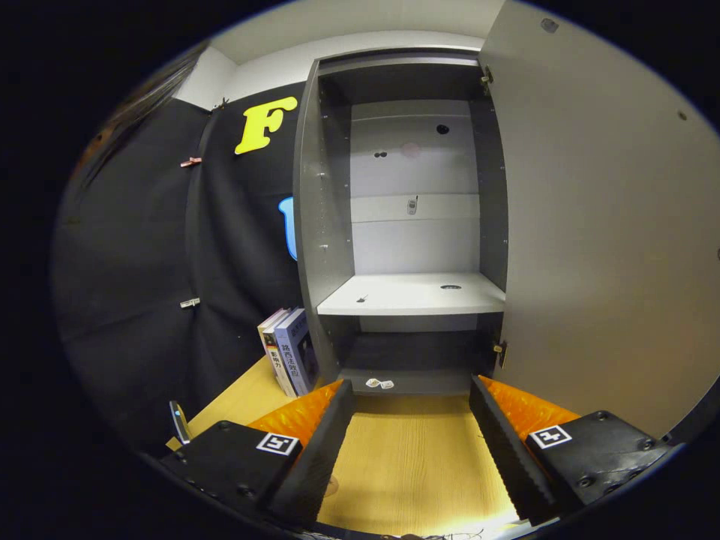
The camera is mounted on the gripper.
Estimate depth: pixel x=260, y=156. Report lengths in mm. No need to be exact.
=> 855 mm
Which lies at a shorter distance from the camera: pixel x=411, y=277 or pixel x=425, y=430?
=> Pixel x=425, y=430
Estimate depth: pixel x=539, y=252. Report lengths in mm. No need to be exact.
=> 253 mm
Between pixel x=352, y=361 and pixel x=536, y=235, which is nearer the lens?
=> Pixel x=536, y=235
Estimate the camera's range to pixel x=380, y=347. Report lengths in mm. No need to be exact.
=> 639 mm
